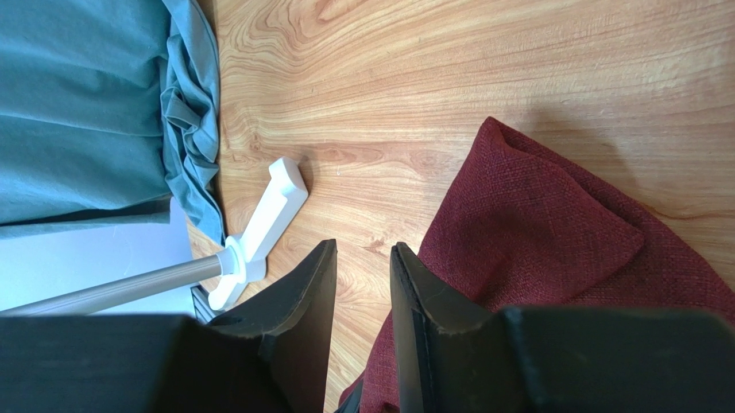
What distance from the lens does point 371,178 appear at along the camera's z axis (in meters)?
0.24

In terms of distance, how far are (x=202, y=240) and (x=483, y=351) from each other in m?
0.66

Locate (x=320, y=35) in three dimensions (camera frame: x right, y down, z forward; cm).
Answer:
(-2.9, -11.6, 25.1)

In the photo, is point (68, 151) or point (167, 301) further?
point (167, 301)

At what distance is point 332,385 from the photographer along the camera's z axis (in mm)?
344

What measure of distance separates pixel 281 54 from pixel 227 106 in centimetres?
14.9

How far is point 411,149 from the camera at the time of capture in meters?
0.20

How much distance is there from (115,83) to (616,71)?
53.6cm

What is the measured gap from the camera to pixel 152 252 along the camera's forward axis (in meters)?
0.66

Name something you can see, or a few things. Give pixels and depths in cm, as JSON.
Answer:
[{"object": "napkin", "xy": [553, 232], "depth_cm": 11.7}]

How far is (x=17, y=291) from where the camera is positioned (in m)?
0.56

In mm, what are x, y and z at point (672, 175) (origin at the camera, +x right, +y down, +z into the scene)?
(98, -10, 116)

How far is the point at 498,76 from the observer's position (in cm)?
15.6

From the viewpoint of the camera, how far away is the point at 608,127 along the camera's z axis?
0.13 metres

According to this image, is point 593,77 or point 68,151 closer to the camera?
point 593,77

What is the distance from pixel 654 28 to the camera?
0.370ft

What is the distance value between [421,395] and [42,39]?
1.712 feet

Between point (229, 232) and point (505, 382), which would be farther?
point (229, 232)
